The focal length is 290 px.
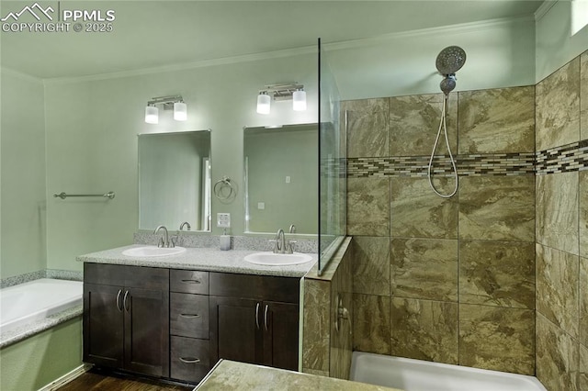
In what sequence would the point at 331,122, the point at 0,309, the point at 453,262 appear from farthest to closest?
the point at 0,309, the point at 453,262, the point at 331,122

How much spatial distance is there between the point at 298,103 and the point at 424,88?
96 cm

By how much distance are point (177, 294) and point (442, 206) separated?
6.47ft

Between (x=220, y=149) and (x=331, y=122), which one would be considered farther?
(x=220, y=149)

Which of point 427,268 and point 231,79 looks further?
point 231,79

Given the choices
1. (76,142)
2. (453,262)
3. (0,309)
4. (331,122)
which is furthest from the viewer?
(76,142)

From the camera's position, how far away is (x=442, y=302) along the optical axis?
2062 mm

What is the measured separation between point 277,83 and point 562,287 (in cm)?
238

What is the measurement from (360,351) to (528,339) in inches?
43.9

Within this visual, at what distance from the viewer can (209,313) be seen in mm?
1963

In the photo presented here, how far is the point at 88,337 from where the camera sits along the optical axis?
2.23 metres

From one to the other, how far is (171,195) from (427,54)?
247 cm

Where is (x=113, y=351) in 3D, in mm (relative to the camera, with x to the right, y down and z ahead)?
(-1356, 1169, 2166)

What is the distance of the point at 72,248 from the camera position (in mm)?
2969

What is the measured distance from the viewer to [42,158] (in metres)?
2.97

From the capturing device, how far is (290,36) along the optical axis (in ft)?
7.24

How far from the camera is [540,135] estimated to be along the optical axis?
6.05ft

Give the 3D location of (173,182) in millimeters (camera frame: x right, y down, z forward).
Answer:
(-1155, -127, 2758)

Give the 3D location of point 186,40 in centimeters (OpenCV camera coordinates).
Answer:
(-84, -121, 226)

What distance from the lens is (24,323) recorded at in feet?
6.64

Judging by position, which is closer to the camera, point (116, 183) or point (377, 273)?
point (377, 273)

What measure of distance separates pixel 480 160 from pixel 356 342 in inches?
63.5

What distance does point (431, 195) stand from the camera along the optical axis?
208 cm
